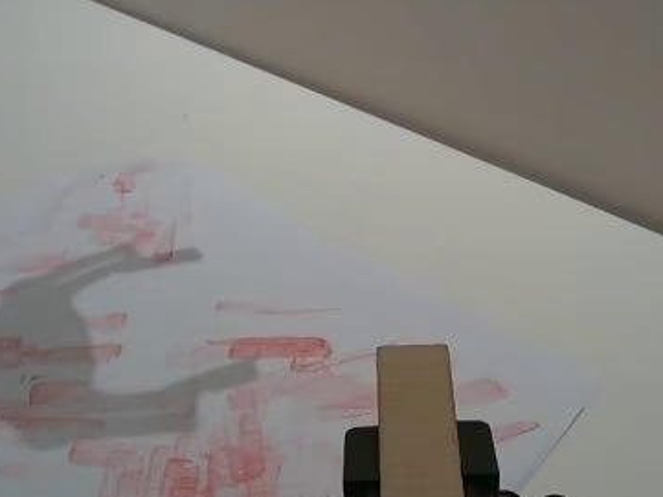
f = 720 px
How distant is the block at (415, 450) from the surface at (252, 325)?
162 millimetres.
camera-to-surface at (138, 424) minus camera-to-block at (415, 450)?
112 millimetres.
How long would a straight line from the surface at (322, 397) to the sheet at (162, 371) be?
63 millimetres.
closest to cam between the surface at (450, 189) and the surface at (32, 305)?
The surface at (32, 305).
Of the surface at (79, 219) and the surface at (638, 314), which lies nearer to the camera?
The surface at (638, 314).
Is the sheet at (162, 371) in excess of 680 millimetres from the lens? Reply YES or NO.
NO.
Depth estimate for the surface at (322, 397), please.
275 millimetres.
